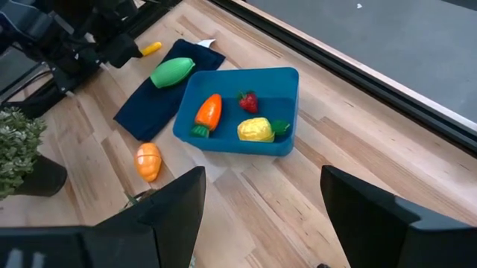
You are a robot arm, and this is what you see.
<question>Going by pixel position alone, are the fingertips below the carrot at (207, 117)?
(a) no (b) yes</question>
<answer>b</answer>
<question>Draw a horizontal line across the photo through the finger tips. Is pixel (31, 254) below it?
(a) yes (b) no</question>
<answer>a</answer>
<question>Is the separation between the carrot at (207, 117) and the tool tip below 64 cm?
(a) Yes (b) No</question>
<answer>a</answer>
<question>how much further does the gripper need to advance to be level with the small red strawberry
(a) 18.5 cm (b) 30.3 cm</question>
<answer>b</answer>
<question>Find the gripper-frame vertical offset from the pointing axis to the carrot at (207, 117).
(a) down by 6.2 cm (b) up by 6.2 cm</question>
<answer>a</answer>
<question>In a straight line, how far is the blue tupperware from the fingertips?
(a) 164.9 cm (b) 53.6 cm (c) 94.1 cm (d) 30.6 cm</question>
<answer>d</answer>
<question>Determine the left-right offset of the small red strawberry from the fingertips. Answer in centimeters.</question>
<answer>Left by 0.3 cm.</answer>
